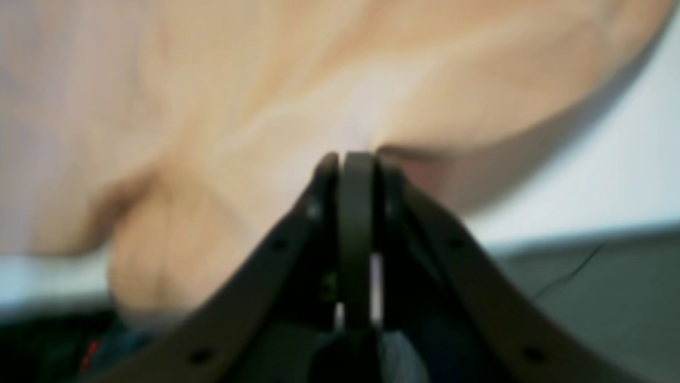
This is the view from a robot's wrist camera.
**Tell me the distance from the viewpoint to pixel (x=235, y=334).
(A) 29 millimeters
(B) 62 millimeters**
(B) 62 millimeters

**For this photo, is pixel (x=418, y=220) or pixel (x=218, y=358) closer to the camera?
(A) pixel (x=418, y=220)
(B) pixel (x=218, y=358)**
(B) pixel (x=218, y=358)

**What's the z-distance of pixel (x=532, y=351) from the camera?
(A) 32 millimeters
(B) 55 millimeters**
(B) 55 millimeters

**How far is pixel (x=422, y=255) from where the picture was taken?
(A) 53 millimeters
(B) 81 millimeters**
(B) 81 millimeters

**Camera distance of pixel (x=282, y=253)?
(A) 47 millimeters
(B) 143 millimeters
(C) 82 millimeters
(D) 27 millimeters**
(C) 82 millimeters

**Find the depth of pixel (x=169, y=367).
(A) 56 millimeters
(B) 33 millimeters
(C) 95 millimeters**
(A) 56 millimeters

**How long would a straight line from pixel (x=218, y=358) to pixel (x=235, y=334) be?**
5 millimeters.

